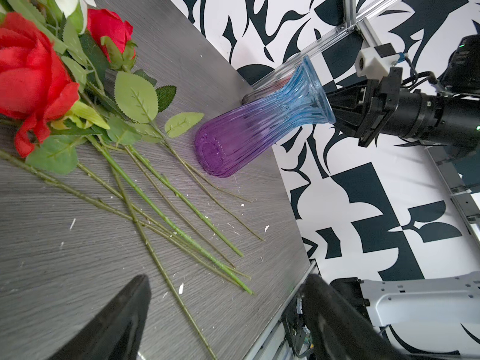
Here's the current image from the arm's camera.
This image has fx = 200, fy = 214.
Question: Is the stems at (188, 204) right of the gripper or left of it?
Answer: left

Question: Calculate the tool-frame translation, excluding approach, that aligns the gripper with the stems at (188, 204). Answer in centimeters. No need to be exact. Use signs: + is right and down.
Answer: [-5, 9]

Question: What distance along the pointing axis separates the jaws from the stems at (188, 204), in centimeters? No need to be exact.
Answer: 19

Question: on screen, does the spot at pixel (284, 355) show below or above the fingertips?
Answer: below

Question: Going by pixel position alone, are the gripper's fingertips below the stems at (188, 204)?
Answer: yes

